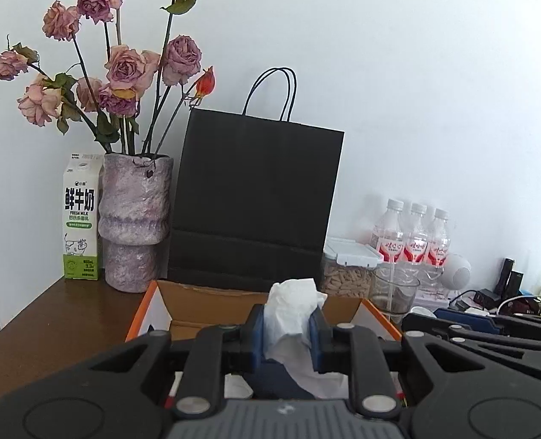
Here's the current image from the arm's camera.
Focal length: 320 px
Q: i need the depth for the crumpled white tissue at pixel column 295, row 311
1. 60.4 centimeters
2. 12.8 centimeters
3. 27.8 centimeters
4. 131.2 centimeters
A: 2
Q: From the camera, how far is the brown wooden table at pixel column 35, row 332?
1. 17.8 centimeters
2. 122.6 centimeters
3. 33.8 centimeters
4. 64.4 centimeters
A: 3
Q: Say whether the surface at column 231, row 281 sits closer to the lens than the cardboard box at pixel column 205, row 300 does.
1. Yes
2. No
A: 2
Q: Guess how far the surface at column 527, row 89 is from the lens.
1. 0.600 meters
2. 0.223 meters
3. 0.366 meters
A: 1
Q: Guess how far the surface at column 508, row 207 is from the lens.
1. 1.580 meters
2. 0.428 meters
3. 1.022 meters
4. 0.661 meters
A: 4
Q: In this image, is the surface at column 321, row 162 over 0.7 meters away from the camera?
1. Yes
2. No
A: 2
